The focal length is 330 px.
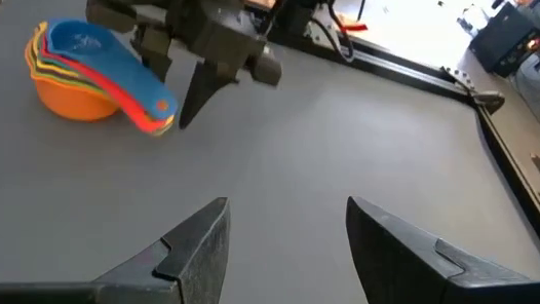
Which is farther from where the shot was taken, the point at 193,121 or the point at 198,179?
the point at 193,121

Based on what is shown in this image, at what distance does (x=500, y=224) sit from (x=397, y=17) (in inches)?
121.73

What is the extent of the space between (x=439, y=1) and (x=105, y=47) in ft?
14.524

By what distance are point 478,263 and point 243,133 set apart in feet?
1.090

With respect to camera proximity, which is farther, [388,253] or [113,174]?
[113,174]

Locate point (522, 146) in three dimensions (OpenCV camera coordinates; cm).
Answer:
(180.2, -4.0, 240.6)

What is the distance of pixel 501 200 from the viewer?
0.478 meters

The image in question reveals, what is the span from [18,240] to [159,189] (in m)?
0.110

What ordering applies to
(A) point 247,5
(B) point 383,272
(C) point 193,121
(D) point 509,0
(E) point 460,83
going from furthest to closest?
(D) point 509,0
(E) point 460,83
(A) point 247,5
(C) point 193,121
(B) point 383,272

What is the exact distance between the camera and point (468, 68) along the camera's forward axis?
2.937 m

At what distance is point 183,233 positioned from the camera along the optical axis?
78 millimetres

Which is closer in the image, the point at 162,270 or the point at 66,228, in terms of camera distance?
the point at 162,270

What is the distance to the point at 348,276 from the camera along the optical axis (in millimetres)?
317

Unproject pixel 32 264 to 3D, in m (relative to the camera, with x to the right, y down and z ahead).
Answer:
(-0.170, 0.080, 0.234)

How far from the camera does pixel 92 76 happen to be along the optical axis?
10.75 inches

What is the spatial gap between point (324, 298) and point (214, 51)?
23.2cm

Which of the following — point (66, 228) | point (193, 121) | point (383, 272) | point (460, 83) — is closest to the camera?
point (383, 272)

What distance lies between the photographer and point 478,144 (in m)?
0.553

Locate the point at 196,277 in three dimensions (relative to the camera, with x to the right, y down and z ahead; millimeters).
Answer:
(-15, 26, 69)

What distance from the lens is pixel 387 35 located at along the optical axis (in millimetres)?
2782

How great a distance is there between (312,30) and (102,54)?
358mm

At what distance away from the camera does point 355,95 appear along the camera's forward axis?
1.694ft

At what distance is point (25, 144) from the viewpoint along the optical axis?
0.940 ft
